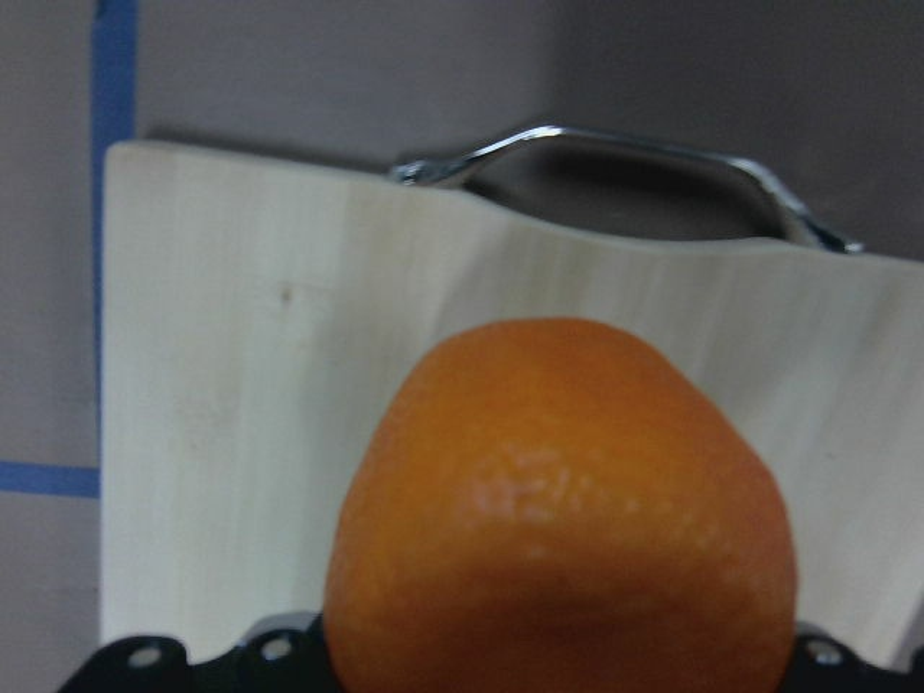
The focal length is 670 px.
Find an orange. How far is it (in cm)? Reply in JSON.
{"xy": [563, 526], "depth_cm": 10.6}
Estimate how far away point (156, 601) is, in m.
0.205
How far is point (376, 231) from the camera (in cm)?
17.1
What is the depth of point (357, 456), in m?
0.191
